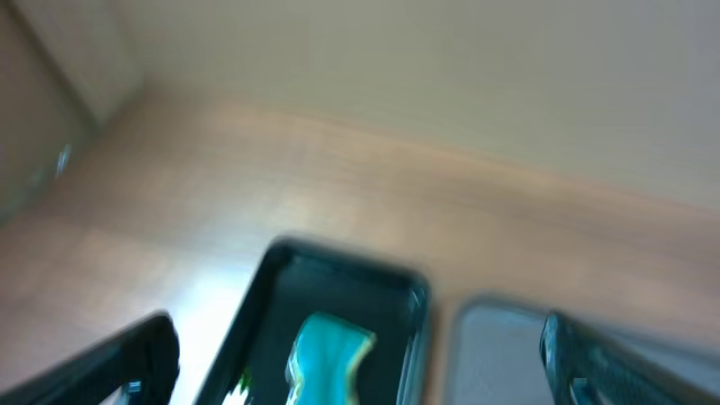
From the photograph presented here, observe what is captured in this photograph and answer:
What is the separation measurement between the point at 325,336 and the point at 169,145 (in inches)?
14.63

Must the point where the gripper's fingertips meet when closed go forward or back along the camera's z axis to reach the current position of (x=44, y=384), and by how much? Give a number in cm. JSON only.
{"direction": "back", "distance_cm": 3.5}

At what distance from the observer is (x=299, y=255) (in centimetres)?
43.1

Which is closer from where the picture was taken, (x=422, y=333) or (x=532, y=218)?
(x=422, y=333)

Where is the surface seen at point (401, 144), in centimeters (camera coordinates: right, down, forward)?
(5.9, -8.8, 54.4)

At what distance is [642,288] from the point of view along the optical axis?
0.426 meters

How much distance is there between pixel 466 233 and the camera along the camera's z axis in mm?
462

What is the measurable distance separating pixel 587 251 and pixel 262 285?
395 millimetres

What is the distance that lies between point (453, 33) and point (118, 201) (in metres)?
0.467

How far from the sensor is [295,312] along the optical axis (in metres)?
0.397

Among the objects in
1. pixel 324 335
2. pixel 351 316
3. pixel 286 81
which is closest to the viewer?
pixel 324 335

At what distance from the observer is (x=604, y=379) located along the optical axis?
0.232ft

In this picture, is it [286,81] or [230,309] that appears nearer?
[230,309]

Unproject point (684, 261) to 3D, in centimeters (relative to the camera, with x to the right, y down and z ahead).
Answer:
(40.1, 7.2, 44.7)

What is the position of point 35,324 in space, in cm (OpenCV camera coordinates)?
(-34.6, 12.8, 38.4)

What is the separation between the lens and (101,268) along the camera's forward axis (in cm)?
42.1

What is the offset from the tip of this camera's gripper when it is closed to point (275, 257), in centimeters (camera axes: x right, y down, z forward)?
(-9.6, 2.6, 31.7)

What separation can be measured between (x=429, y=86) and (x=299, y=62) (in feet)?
0.589

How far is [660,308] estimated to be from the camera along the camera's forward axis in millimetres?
412

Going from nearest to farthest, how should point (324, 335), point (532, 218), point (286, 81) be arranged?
point (324, 335), point (532, 218), point (286, 81)

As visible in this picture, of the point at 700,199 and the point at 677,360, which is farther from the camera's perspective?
the point at 700,199

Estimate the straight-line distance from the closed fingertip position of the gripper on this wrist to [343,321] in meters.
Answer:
0.312

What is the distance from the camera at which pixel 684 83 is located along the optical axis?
0.379 m

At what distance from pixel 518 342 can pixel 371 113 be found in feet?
1.158

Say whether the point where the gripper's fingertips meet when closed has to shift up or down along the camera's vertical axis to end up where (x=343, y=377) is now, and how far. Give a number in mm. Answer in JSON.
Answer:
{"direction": "down", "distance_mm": 126}

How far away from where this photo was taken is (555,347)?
0.088 m

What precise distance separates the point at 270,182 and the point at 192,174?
0.109 meters
